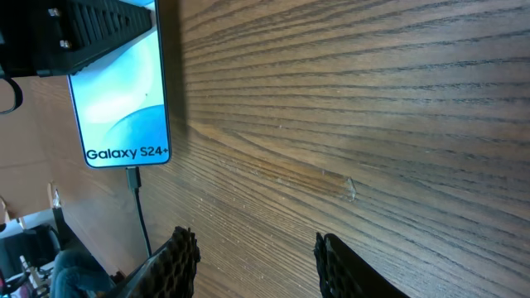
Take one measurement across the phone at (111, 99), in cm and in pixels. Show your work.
Physical size ~ 7.5 cm
Endpoints: (73, 103), (165, 94)
Apparent size = sqrt((165 - 73)**2 + (103 - 94)**2) = 92 px
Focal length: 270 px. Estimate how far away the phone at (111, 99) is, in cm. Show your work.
Distance = focal length * physical size / apparent size = 270 * 7.5 / 92 = 22.0 cm
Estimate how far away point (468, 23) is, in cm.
11.5
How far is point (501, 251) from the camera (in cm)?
12.6
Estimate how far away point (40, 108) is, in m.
0.656
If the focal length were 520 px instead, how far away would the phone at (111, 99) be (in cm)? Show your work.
Distance = focal length * physical size / apparent size = 520 * 7.5 / 92 = 42.4 cm
